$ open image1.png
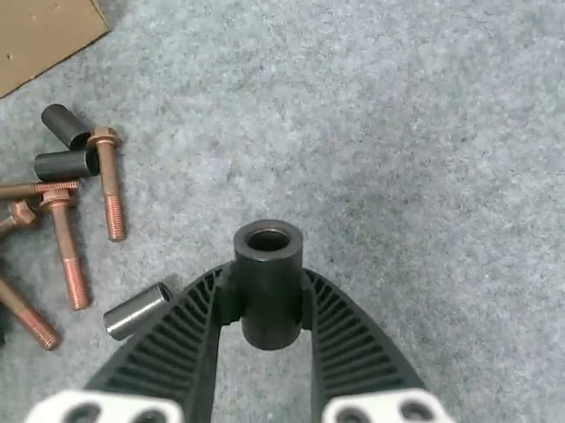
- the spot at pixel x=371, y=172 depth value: 25cm
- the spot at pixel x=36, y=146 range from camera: 27cm
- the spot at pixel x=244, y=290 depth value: 12cm
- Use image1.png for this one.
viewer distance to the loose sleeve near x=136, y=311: 21cm
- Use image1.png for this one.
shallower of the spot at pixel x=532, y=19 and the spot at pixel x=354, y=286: The spot at pixel x=354, y=286
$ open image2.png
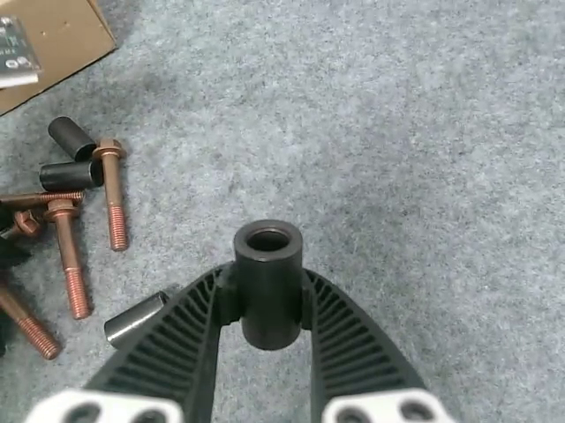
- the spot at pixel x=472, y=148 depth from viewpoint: 25cm
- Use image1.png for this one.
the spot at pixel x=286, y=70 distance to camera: 28cm
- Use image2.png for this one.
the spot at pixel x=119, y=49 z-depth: 31cm
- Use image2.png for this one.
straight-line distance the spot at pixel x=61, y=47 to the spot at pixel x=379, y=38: 23cm
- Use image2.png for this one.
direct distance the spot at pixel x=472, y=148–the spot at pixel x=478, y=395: 15cm
